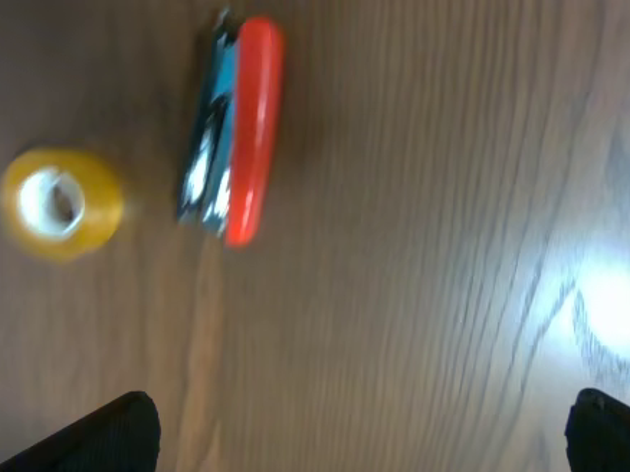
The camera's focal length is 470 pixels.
gripper advance to level with the yellow tape roll seen at (59, 194): 171 mm
the yellow tape roll seen at (59, 194) offset left or right: Left: 163 mm
